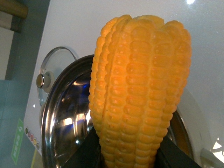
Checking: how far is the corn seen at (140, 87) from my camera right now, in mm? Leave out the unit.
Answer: 61
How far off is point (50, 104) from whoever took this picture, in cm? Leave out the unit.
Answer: 24.7
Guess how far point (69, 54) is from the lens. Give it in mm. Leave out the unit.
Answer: 436
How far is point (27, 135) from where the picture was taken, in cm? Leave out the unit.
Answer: 60.1
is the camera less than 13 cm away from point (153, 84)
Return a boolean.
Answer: True
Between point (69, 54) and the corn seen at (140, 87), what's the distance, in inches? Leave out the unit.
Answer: 16.3
